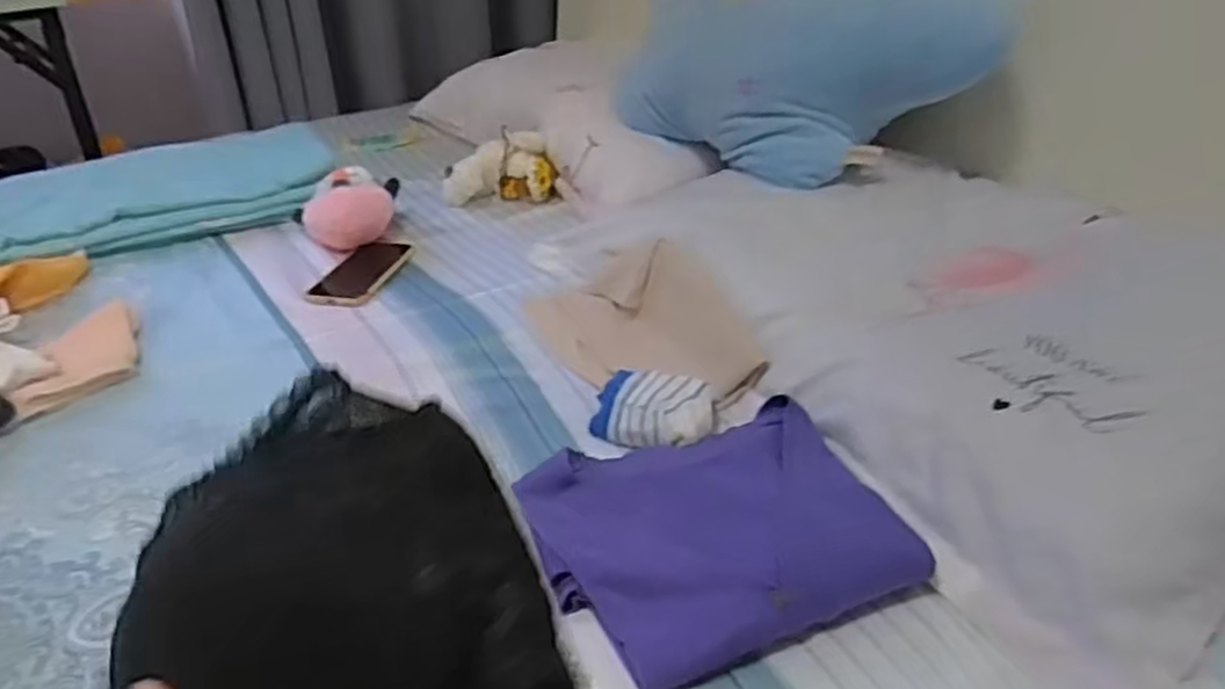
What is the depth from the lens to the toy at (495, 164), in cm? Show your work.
Opposite edges: (443, 183), (560, 177)
Physical span across the line of sight ≈ 16.2 cm
Span in the image = √((560 - 443)² + (183 - 177)²) = 117 px
Focal length ≈ 850 px
Depth = focal length · physical span / span in the image = 850 · 16.2 / 117 = 117.7 cm
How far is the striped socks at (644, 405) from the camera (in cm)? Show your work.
Opposite edges: (589, 422), (716, 422)
Physical span across the line of sight ≈ 11.0 cm
Span in the image = 716 - 589 = 127 px
Depth = focal length · physical span / span in the image = 850 · 11.0 / 127 = 73.6 cm
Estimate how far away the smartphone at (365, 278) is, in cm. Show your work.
Opposite edges: (307, 300), (411, 246)
Physical span across the line of sight ≈ 14.2 cm
Span in the image = √((411 - 307)² + (300 - 246)²) = 117 px
Depth = focal length · physical span / span in the image = 850 · 14.2 / 117 = 103.2 cm
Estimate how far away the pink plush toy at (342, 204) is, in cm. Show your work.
Opposite edges: (299, 209), (395, 209)
Physical span across the line of sight ≈ 12.4 cm
Span in the image = 395 - 299 = 96 px
Depth = focal length · physical span / span in the image = 850 · 12.4 / 96 = 109.8 cm
